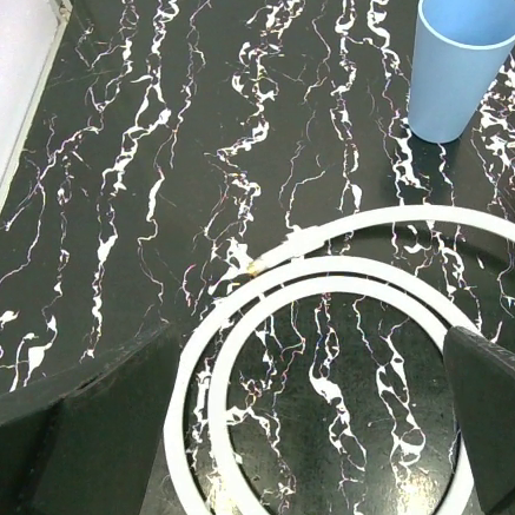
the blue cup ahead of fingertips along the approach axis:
14.2 inches
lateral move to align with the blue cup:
right 5.5 inches
